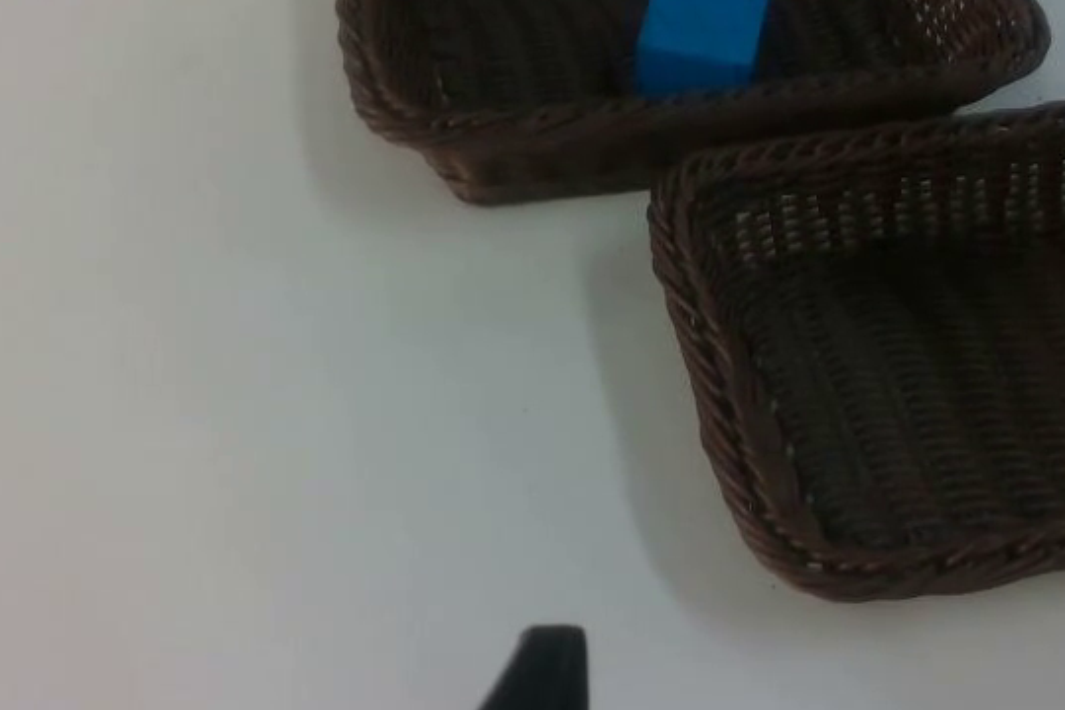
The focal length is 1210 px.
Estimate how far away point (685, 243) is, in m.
0.440
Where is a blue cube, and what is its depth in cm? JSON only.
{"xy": [701, 22], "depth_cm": 50.7}
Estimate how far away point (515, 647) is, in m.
0.414
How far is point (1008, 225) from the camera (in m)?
0.509
